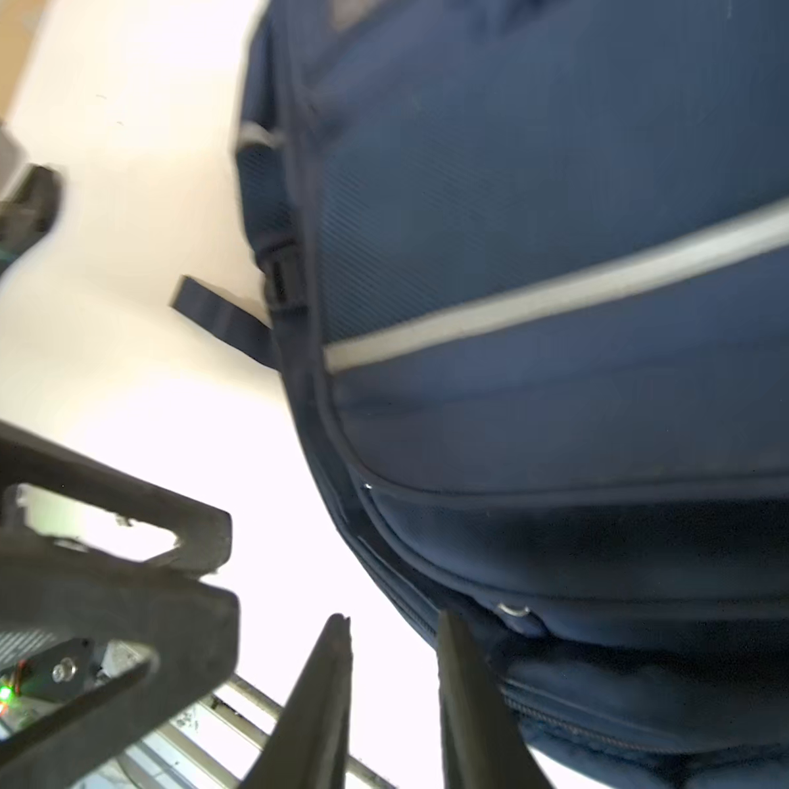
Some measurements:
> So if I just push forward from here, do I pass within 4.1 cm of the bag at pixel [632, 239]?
Nope.
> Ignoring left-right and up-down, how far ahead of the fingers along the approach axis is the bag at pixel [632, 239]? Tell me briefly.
Roughly 6.4 cm ahead of the tips.
